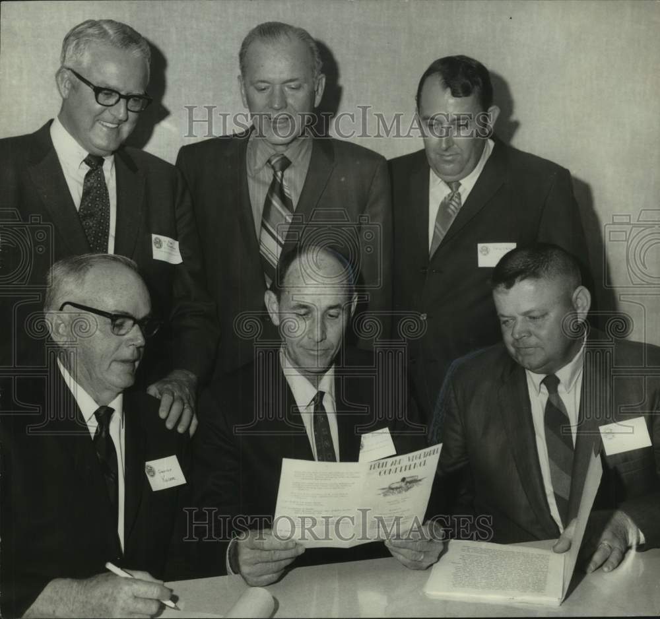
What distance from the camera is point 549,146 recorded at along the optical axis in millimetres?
3227

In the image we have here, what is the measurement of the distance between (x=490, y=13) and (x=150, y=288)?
1.68m

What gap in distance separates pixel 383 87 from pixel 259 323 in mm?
1017

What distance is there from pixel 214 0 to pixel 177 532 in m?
1.98

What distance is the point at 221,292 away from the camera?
122 inches

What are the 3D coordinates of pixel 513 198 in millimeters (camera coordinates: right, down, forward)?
(711, -432, 3164)

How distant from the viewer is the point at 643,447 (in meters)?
3.14

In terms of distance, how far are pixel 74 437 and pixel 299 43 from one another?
1631 mm

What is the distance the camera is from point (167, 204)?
3.07m

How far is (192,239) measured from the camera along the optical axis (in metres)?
3.09

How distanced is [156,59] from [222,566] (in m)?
1.90

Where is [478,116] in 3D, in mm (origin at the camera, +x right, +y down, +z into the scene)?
(570, -739, 3121)

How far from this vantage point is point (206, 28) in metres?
3.05

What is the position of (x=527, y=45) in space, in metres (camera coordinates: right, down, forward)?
(0.78, -1.04, 3.20)

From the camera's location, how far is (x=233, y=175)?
10.2 ft

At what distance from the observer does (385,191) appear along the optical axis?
124 inches

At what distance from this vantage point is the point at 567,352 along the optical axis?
3.13 meters

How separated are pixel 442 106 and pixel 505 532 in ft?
5.38
